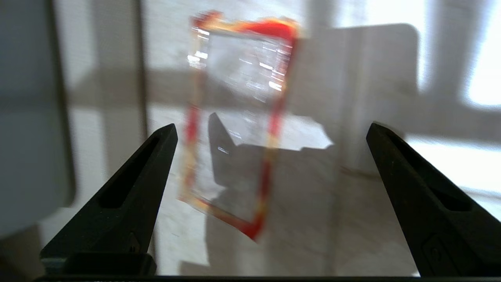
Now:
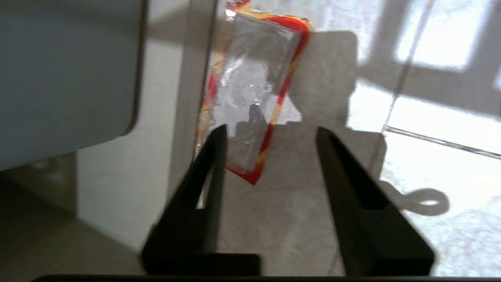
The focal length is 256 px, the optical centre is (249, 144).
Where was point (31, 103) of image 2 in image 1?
out of view
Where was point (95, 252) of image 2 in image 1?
out of view
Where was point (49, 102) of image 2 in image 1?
out of view
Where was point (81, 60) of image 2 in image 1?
out of view
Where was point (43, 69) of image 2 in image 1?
out of view
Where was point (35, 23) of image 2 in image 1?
out of view
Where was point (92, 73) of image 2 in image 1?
out of view
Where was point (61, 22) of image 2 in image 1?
out of view
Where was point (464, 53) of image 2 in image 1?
out of view
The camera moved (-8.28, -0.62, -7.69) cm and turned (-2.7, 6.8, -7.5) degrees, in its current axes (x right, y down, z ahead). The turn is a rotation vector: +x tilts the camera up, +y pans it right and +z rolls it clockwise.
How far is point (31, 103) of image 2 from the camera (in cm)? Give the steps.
In image 1: out of view, so can't triangulate
Depth by eye ≈ 13.9 cm
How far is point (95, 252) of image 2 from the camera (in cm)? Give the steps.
In image 1: out of view, so can't triangulate
Depth by eye ≈ 23.2 cm
